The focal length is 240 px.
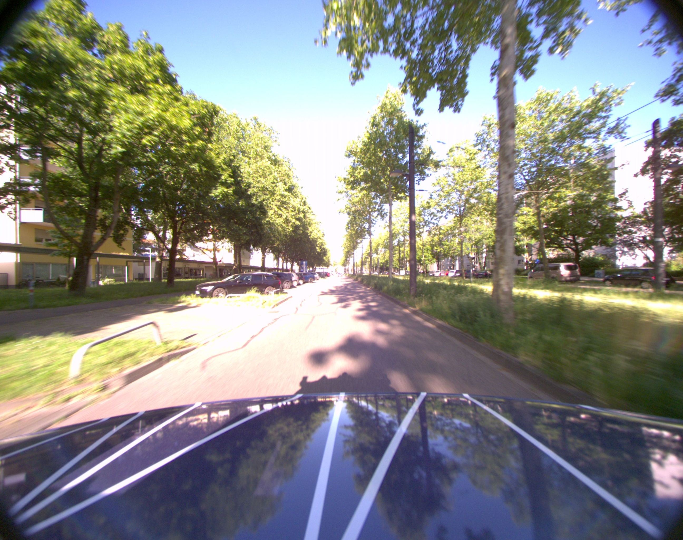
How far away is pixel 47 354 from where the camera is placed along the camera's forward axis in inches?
176

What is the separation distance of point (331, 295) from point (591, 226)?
26662 millimetres

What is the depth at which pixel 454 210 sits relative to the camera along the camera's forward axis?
1278 inches

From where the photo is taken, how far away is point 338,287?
80.1ft

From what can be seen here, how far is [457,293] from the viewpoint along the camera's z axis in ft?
31.3

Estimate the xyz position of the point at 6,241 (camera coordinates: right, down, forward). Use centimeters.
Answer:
(-2951, -269, 2104)

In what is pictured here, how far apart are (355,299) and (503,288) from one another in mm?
9082

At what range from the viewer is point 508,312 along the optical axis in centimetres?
503

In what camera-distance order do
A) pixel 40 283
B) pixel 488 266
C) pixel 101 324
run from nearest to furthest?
1. pixel 101 324
2. pixel 40 283
3. pixel 488 266

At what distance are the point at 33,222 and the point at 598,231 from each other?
5559cm

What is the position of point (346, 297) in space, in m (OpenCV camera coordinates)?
(0.23, 1.54, 15.16)

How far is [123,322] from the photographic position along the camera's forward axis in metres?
7.38

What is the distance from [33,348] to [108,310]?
5.23m

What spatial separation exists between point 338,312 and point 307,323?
2.13 m

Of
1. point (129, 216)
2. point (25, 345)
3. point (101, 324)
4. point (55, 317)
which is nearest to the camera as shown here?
point (25, 345)

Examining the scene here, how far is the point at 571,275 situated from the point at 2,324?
35.9 m

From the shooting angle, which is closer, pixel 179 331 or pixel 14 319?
pixel 179 331

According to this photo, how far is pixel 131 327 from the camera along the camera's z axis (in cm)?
679

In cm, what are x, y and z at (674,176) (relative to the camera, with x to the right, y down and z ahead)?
(2182, -634, 1579)

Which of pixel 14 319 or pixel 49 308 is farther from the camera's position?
pixel 49 308

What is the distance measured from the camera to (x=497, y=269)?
5254mm

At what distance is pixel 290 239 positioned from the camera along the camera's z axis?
39176 mm

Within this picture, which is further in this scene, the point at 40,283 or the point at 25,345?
the point at 40,283
